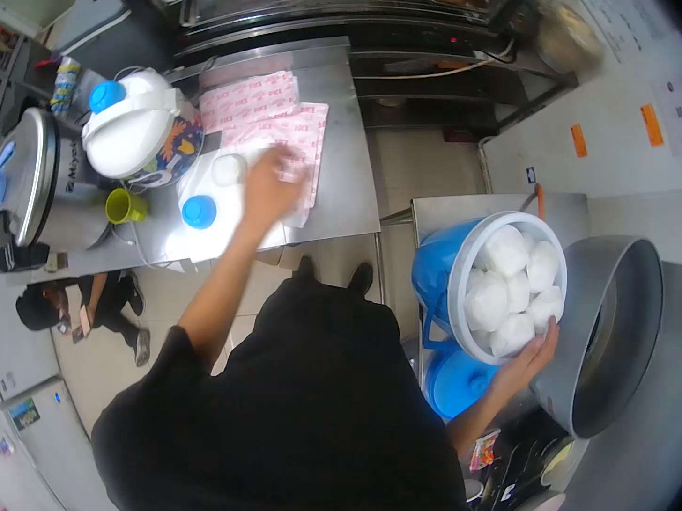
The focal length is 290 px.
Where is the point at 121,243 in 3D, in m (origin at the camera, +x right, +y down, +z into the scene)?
(-0.638, -0.038, 0.664)

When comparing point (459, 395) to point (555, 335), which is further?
point (459, 395)

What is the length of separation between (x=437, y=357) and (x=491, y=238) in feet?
1.40

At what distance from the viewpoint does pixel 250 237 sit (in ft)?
1.29

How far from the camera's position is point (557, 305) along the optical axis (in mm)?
399

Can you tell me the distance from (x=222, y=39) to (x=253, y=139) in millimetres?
302

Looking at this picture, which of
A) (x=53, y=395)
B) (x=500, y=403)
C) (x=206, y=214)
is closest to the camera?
(x=500, y=403)

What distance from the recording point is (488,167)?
141.7 cm

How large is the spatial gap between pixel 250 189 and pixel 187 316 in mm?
205

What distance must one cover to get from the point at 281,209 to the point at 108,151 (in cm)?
42.7

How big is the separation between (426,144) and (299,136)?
114.7 cm

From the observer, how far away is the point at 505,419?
2.682ft

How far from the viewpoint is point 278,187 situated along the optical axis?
1.328 ft

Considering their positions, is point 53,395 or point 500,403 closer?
point 500,403

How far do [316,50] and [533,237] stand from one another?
26.80 inches

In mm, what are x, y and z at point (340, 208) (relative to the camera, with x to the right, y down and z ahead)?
(1, -112, 677)

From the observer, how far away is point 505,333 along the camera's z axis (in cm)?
39.8

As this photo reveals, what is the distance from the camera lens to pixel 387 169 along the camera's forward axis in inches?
63.48

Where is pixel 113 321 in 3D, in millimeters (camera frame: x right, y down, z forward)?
(-1449, 428, 1394)

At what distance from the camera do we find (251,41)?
0.58 meters

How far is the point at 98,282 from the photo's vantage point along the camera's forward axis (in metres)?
1.11

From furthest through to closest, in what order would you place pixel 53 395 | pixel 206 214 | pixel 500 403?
pixel 53 395
pixel 206 214
pixel 500 403
